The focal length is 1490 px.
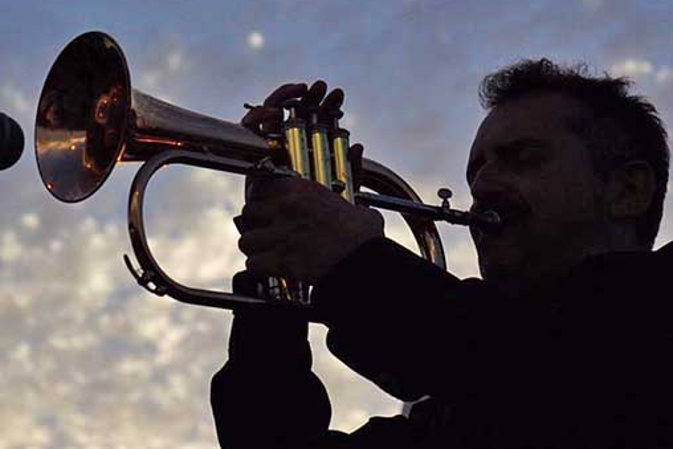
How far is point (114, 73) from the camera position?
428 cm

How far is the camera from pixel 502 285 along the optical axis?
12.7ft

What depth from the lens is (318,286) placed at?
3277mm

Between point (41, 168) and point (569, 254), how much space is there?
157cm

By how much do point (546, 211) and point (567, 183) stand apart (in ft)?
0.39

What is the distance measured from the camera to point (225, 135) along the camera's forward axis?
4.16m

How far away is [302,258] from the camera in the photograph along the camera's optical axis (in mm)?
3345

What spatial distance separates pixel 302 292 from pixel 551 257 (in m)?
0.66

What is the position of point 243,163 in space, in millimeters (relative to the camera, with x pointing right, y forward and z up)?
(-262, 4176, 171)

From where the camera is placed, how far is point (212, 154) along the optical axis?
4.16 metres

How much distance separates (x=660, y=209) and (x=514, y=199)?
51 cm

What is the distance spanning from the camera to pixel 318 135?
4.20 m

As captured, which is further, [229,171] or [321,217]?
[229,171]

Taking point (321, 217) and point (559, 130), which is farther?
point (559, 130)

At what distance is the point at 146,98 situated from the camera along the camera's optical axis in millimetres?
4244

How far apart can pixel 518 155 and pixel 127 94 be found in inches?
43.8

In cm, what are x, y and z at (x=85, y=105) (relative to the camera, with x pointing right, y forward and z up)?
(-74, 437, 35)

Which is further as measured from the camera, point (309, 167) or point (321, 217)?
point (309, 167)

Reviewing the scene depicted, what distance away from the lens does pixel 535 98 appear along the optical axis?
13.7ft

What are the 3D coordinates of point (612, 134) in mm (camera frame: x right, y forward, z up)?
(760, 4137, 249)

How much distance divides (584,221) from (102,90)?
56.3 inches
